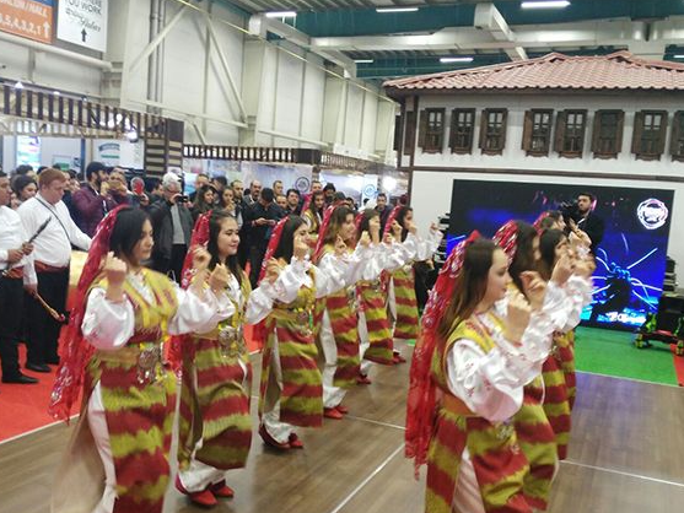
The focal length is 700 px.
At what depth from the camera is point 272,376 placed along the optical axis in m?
4.11

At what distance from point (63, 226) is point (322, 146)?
15.5 meters

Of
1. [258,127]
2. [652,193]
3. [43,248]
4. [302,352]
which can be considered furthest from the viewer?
[258,127]

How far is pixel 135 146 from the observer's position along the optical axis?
10502 mm

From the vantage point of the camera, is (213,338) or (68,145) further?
(68,145)

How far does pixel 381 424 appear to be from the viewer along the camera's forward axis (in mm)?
4823

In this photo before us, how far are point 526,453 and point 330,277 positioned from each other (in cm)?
177

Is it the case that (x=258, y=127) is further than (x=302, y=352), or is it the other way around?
(x=258, y=127)

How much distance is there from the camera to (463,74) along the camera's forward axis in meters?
11.0

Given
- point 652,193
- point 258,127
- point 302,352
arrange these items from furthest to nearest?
point 258,127
point 652,193
point 302,352

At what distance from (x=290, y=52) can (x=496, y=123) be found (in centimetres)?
869

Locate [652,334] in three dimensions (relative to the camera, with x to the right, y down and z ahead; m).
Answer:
(3.64, 0.92, 8.25)

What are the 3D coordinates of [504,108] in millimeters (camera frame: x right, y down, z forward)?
(2354, -2147, 10290)

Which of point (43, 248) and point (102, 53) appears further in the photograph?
point (102, 53)

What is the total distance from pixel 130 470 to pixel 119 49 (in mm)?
11388

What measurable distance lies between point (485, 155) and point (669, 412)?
5477mm

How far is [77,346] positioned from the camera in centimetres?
281

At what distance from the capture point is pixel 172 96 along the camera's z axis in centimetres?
1425

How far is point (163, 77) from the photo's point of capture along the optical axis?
45.5 feet

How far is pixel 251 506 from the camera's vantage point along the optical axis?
3427 millimetres

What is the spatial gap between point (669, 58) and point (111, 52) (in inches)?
508

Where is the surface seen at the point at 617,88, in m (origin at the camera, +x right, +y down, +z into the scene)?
(3.71, -2.26, 9.59)

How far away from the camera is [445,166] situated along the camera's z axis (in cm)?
1055
